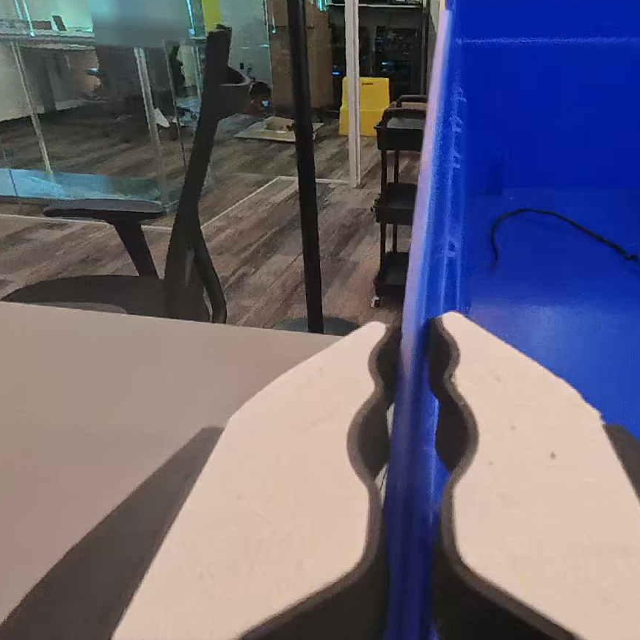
Quick check: how far is the surface at [61, 328] from the surface at [246, 320]? (in inches) No need to be exact. Just the number.
Answer:
62
Which of the surface at [246, 320] or the surface at [61, 328] is the shorter distance from the camera?
Answer:
surface at [61, 328]
Depth of the surface at [550, 363] from the viewer? (in inches) No need to be exact. Just the number.
Answer:
9
